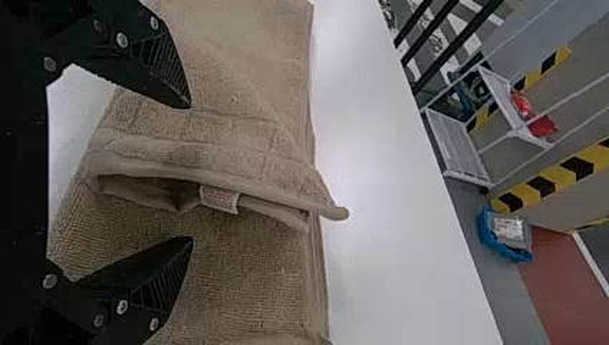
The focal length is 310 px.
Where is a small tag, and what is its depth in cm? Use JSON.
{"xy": [219, 197], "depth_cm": 19.1}
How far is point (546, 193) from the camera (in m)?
1.73
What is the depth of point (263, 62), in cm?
31.7
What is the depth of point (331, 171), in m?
0.30
